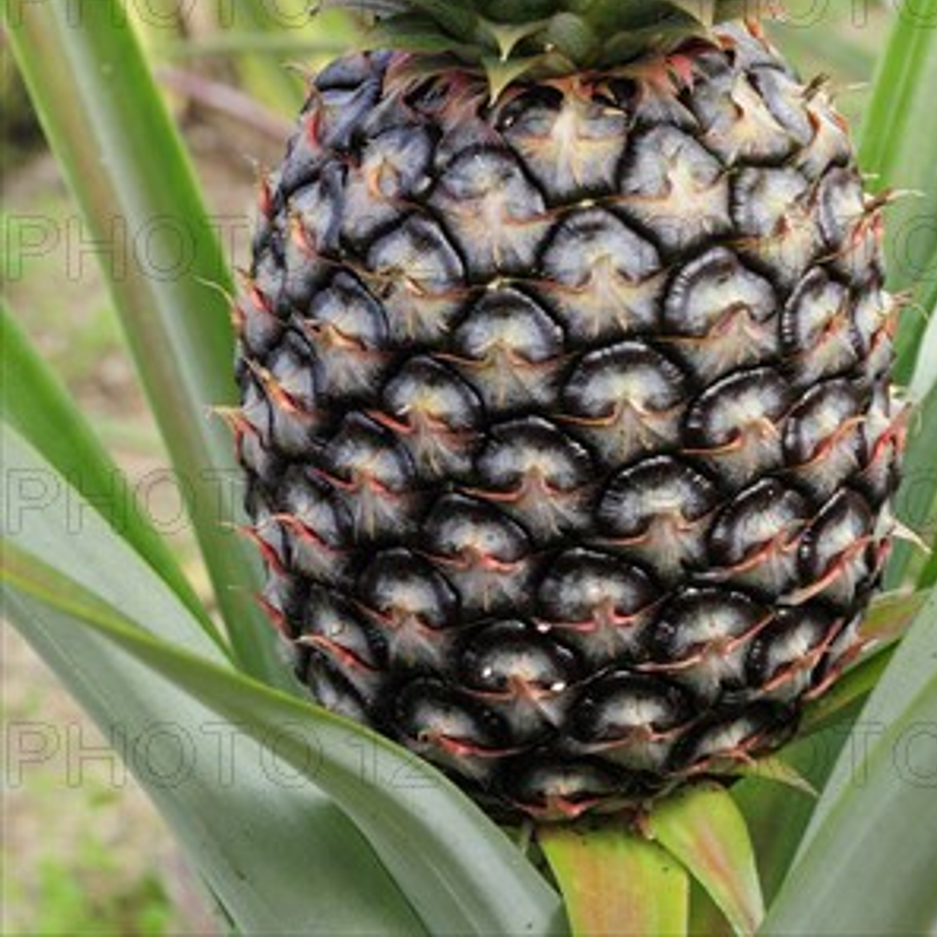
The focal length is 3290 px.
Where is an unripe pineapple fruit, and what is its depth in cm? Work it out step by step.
Position in the image: (568, 413)
Opposite edges: (568, 77), (568, 811)
Size in the image = 811 - 77 = 734 px
Real size ≈ 14.0 cm
Distance from the camera = focal length * real size / size in the image = 3290 * 14.0 / 734 = 62.8 cm
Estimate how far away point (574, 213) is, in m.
0.62
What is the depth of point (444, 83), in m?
0.64
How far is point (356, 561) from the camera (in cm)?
63.4
